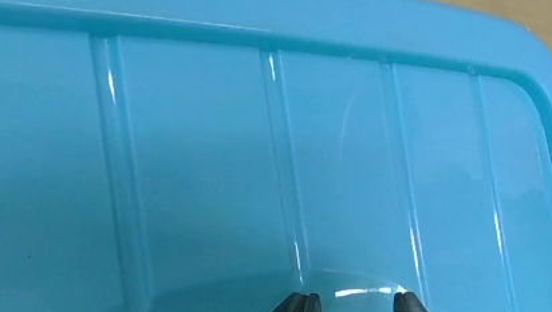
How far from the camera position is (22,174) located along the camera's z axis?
0.406 feet

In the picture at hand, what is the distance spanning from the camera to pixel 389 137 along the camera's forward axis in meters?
0.172

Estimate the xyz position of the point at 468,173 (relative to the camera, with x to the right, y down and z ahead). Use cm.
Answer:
(6.4, 0.5, 18.5)

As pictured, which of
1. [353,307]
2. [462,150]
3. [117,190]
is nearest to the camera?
[117,190]

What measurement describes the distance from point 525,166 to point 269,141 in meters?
0.105

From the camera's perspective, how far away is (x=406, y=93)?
17.9 cm

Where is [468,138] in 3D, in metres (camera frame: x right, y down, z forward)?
(0.065, -0.006, 0.189)

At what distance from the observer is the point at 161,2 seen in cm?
14.2

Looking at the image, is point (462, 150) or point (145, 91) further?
point (462, 150)

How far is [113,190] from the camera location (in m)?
0.131

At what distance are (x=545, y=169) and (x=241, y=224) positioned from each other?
0.128 meters

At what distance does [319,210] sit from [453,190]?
52mm

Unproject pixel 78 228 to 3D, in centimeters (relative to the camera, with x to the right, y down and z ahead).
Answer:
(-3.9, 1.5, 12.6)

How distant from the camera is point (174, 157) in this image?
0.457ft

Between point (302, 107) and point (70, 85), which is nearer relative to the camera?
point (70, 85)

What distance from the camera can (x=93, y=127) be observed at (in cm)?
13.2

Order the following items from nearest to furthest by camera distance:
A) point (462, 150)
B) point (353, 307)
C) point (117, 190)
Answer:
point (117, 190) → point (353, 307) → point (462, 150)

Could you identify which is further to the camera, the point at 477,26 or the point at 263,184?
the point at 477,26

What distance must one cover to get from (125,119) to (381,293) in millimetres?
80

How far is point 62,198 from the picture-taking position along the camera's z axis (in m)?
0.126

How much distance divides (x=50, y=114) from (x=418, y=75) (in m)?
0.107

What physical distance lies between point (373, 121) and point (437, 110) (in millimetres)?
28

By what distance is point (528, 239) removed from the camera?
0.194 metres
